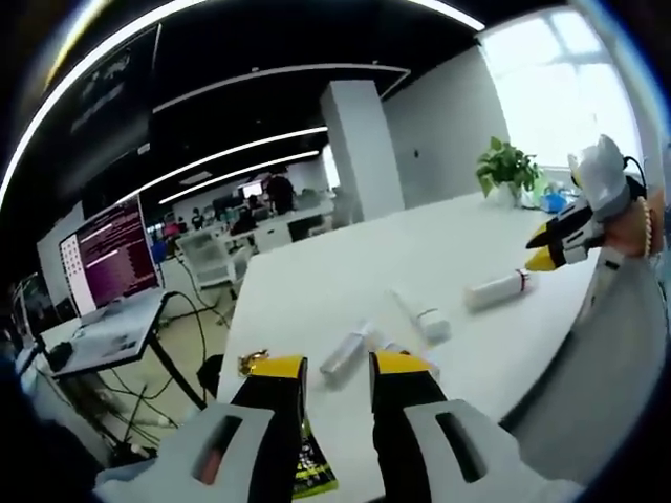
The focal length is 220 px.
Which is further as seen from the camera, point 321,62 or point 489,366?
point 321,62

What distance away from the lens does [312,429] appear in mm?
199

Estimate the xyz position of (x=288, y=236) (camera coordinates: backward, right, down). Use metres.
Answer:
(-2.521, -0.588, -0.174)

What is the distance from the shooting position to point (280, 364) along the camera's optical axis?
0.093m

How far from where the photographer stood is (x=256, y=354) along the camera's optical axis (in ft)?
1.171

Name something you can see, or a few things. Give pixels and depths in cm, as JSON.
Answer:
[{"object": "small white bottle", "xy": [348, 351], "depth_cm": 29.2}, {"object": "white tube", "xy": [421, 318], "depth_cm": 31.9}, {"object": "white tabletop", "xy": [346, 262], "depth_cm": 72.7}]

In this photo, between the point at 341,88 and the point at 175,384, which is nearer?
the point at 175,384

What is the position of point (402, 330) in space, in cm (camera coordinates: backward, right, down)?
(-34.3, 10.3, 13.2)

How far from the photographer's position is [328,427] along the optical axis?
200 millimetres

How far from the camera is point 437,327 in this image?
29.4 cm

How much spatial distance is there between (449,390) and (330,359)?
16.4 centimetres

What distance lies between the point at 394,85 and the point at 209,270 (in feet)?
13.750

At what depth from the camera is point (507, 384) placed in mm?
172

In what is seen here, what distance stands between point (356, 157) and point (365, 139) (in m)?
0.325

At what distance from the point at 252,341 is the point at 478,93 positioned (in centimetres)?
332.7

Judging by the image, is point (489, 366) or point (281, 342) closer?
point (489, 366)

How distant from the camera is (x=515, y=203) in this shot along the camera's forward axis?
0.872 metres

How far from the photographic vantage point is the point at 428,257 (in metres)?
0.603
